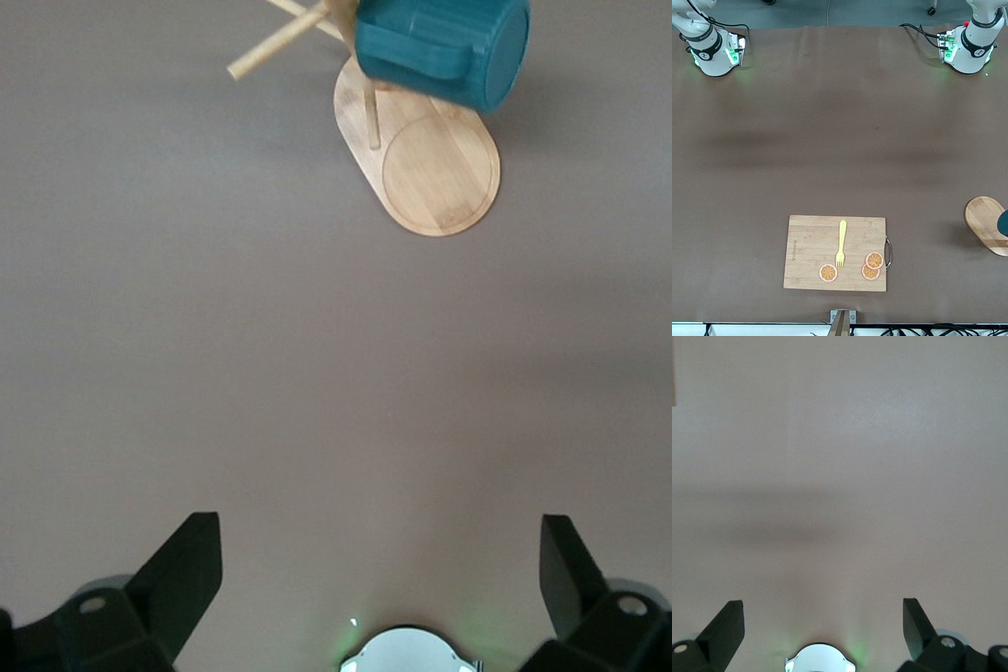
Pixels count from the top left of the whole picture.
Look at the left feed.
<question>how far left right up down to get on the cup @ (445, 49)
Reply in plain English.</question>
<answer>Just 2.9 centimetres right and 22.7 centimetres up.</answer>
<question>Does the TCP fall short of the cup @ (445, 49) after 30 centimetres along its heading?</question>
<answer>no</answer>
